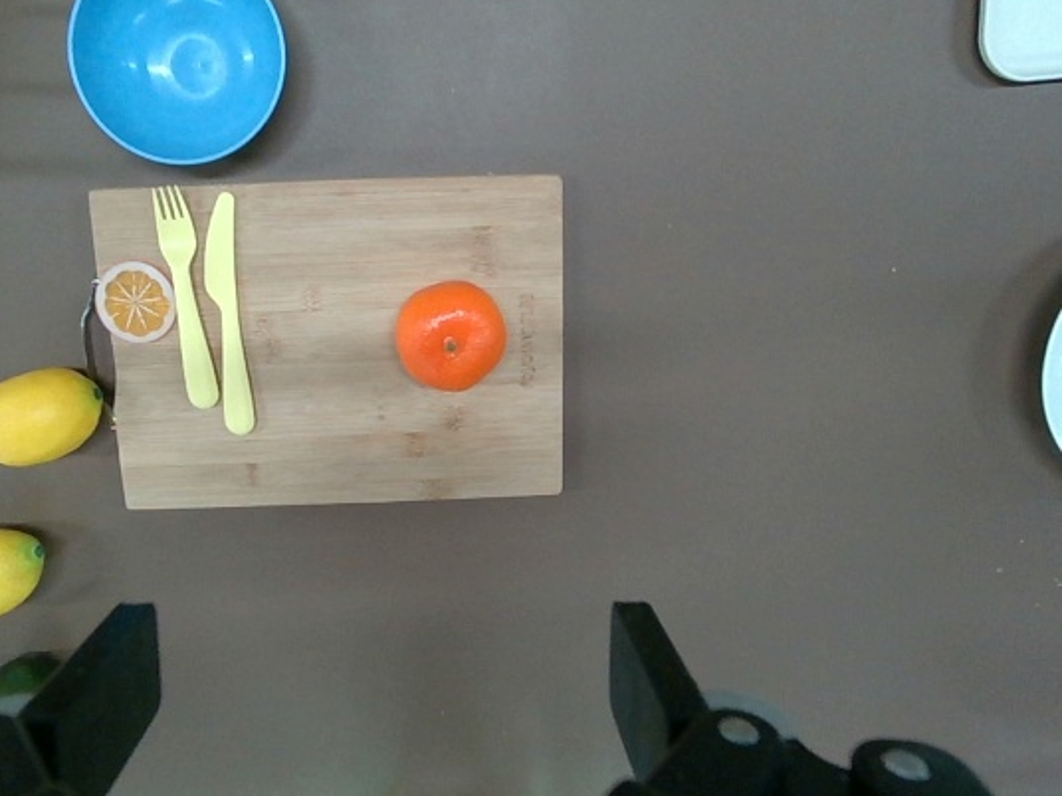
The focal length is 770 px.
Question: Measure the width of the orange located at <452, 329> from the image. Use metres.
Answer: 0.072 m.

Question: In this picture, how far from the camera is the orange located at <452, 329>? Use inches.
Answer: 19.5 in.

